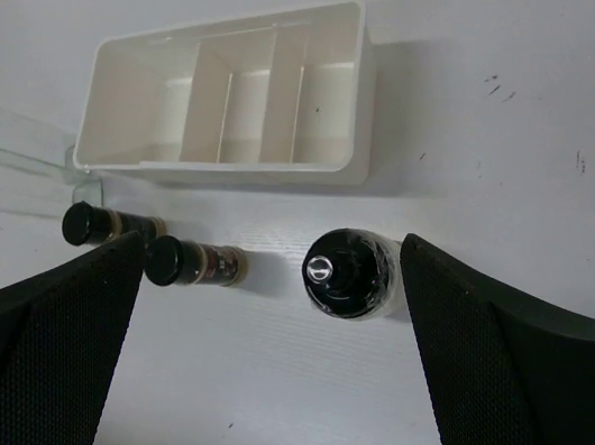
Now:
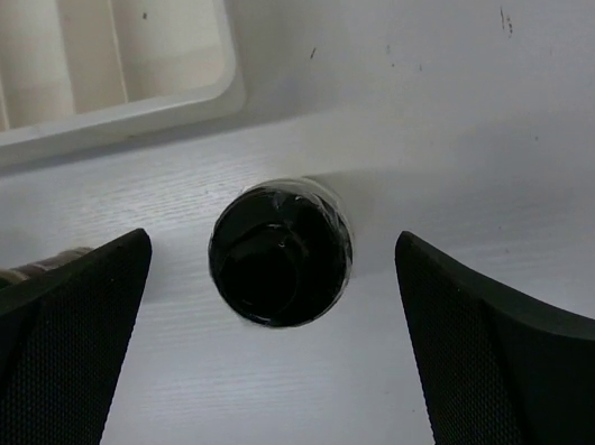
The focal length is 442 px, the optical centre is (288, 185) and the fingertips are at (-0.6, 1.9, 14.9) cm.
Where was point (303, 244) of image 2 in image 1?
[357, 267]
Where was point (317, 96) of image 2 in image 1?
[417, 186]
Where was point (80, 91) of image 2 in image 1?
[264, 148]
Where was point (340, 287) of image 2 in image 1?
[374, 301]
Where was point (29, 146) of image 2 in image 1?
[226, 174]
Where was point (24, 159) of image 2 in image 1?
[220, 182]
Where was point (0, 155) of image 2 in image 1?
[211, 176]
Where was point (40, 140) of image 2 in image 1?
[233, 173]
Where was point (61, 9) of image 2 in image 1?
[269, 96]
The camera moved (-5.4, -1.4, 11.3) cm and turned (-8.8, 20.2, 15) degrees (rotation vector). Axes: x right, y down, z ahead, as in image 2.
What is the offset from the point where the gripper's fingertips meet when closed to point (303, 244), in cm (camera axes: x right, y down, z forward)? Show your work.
Same point in image 1: (357, 267)
Lens distortion: small
Without the rotation = (357, 267) rotated by (8.8, -20.2, -15) degrees = (211, 198)
Parallax in x = 211 - 303 = -92 px
Pixels from centre = 211 - 288 = -77 px
Depth = (focal length × move right - pixels from centre × move ahead) / parallax = (442 × (-5.4) - (-77) × 11.3) / (-92) = (-2386.8 - (-870.1)) / (-92) = -1516.7 / (-92) = 16.5 cm
Right of the camera = (x - centre x) × depth / focal length = (303 - 288) × 16.5 / 442 = 0.6 cm
Down from the camera = (y - centre y) × depth / focal length = (244 - 185) × 16.5 / 442 = 2.2 cm
From the fingertips = (right, down, depth) - fingertips = (0.6, 2.2, 16.5) - (-0.6, 1.9, 14.9) = (1.2, 0.3, 1.6) cm
Between the fingers? maybe
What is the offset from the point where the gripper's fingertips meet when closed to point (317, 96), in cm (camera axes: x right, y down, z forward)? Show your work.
Same point in image 1: (417, 186)
Lens distortion: small
Without the rotation = (417, 186) rotated by (8.8, -20.2, -15) degrees = (247, 106)
Parallax in x = 247 - 317 = -70 px
Pixels from centre = 247 - 288 = -41 px
Depth = (focal length × move right - pixels from centre × move ahead) / parallax = (442 × (-5.4) - (-41) × 11.3) / (-70) = (-2386.8 - (-463.3)) / (-70) = -1923.5 / (-70) = 27.5 cm
Right of the camera = (x - centre x) × depth / focal length = (317 - 288) × 27.5 / 442 = 1.8 cm
Down from the camera = (y - centre y) × depth / focal length = (96 - 185) × 27.5 / 442 = -5.5 cm
From the fingertips = (right, down, depth) - fingertips = (1.8, -5.5, 27.5) - (-0.6, 1.9, 14.9) = (2.4, -7.4, 12.6) cm
Between the fingers? no
